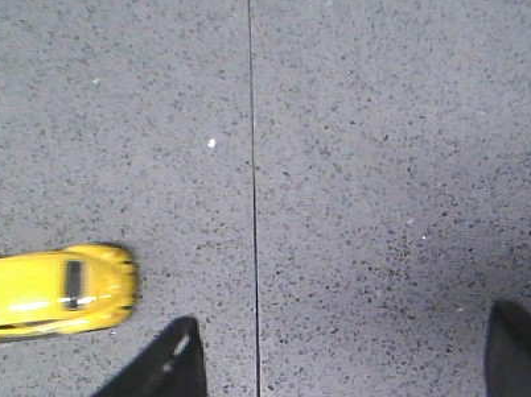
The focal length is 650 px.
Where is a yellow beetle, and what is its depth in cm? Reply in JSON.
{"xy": [71, 289], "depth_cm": 33.6}
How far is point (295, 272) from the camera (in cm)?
35.7
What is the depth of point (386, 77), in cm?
38.8
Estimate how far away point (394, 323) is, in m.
0.347
